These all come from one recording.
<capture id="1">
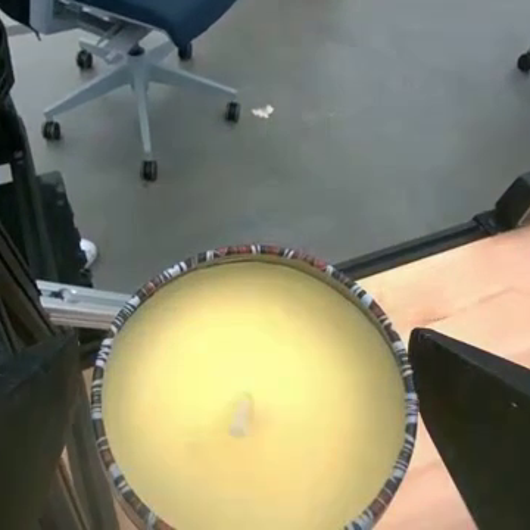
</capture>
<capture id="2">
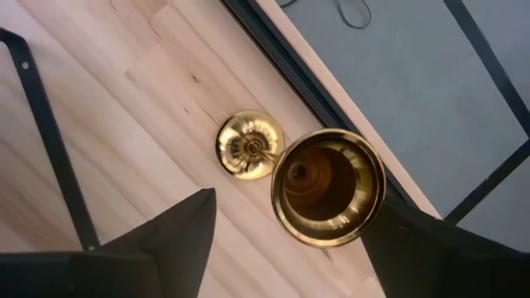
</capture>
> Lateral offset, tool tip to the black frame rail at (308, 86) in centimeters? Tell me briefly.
Just about 3.2 cm right.
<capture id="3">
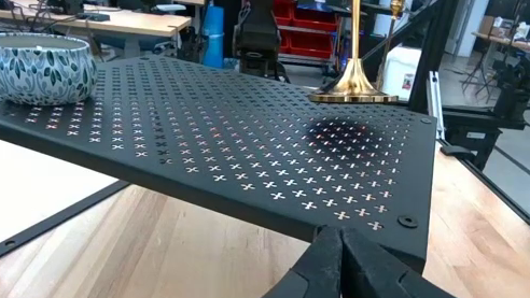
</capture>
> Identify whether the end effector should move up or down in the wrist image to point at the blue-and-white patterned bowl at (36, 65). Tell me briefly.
Should be up.
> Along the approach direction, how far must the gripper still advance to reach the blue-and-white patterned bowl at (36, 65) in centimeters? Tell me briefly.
About 12.2 cm along the axis.
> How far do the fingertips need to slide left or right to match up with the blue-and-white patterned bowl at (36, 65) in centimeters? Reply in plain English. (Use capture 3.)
17.5 cm left to line up with the blue-and-white patterned bowl at (36, 65).
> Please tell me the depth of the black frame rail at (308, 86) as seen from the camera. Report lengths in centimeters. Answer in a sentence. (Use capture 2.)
It's roughly 24.8 cm from the lens.
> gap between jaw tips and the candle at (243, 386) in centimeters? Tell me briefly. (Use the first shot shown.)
Estimated at 1.7 cm.
